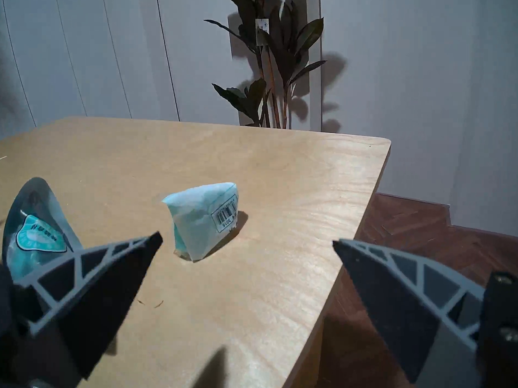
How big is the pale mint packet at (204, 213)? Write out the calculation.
Real size ≈ 5.5 cm
Edges: (197, 186), (214, 248)
Size in pixels = √((214 - 197)² + (248 - 186)²) = 64 px
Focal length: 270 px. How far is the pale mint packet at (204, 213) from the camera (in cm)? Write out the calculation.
Depth = focal length · real size / size in pixels = 270 · 5.5 / 64 = 23.2 cm
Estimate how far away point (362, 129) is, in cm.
153.8
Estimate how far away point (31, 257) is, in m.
0.151
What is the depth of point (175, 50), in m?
2.066
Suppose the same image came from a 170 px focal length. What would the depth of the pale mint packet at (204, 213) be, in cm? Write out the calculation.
Depth = focal length · real size / size in pixels = 170 · 5.5 / 64 = 14.6 cm
